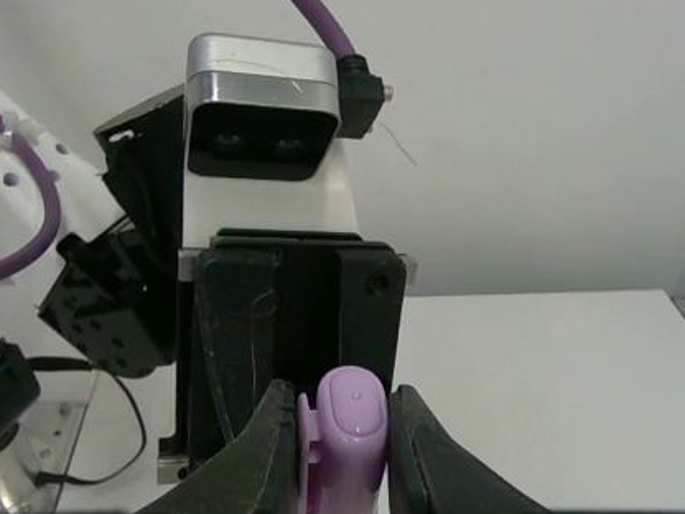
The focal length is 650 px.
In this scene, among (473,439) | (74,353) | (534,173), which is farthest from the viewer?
(534,173)

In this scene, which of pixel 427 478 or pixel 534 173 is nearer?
pixel 427 478

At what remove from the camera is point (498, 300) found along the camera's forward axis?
0.80 metres

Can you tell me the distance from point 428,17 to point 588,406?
453 millimetres

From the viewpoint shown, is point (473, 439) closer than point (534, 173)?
Yes

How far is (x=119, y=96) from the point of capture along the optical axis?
0.76m

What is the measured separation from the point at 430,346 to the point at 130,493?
1.146 ft

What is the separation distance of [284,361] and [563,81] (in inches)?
27.30

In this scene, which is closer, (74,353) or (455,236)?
(74,353)

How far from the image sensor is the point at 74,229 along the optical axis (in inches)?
11.95

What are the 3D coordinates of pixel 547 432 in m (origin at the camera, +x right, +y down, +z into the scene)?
(0.203, 0.174, 0.628)

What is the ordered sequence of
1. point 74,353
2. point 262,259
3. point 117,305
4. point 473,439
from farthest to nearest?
point 74,353 > point 473,439 > point 117,305 > point 262,259

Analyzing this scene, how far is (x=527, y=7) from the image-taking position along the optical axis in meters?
0.73

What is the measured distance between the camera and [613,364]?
70.8 centimetres

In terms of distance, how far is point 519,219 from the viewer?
0.89m

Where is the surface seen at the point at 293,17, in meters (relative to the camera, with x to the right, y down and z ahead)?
(-0.052, -0.258, 0.719)

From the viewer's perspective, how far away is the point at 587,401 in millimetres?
662

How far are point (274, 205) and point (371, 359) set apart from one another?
0.06 m

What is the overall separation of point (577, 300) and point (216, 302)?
70.4 cm

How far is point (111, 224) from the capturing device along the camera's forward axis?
311 millimetres

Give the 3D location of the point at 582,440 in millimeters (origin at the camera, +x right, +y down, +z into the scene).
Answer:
(236, 181, 620)

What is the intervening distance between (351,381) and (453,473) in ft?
0.12

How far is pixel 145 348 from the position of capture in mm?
302
